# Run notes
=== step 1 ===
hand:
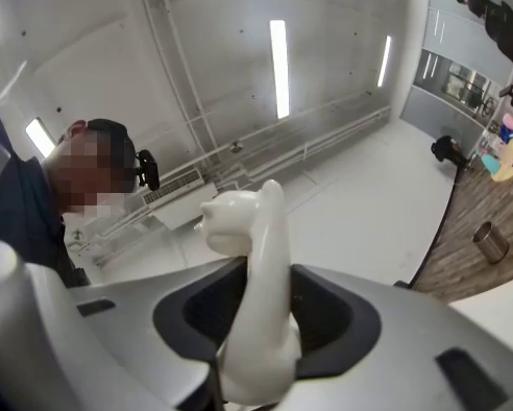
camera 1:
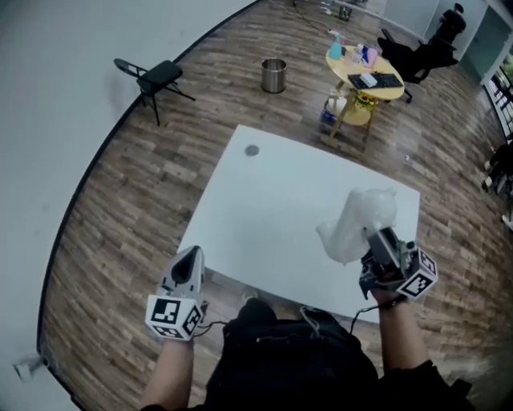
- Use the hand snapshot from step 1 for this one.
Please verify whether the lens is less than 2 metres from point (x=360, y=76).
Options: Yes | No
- No
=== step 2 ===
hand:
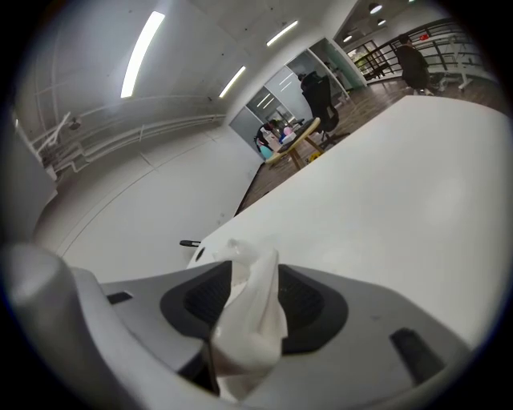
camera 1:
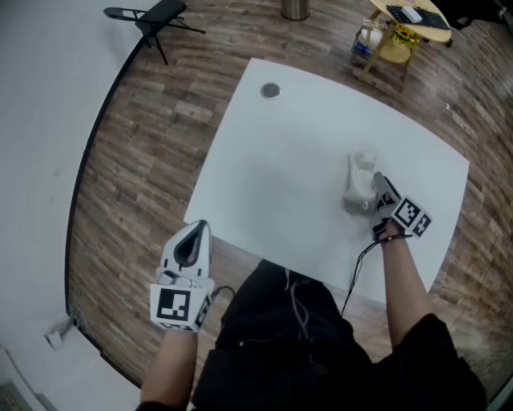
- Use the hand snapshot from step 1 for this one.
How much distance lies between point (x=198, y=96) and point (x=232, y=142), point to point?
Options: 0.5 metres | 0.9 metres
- 0.9 metres
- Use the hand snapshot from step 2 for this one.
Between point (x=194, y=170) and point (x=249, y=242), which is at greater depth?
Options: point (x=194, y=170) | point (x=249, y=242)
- point (x=194, y=170)
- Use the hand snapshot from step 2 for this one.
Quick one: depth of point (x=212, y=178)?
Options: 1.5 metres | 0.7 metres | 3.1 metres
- 3.1 metres
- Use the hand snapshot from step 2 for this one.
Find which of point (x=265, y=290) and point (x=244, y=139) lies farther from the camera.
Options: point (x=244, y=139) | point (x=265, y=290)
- point (x=244, y=139)
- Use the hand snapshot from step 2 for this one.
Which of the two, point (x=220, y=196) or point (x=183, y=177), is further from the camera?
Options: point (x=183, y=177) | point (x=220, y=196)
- point (x=220, y=196)
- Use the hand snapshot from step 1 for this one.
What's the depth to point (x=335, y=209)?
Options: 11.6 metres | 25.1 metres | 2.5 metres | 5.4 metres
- 2.5 metres
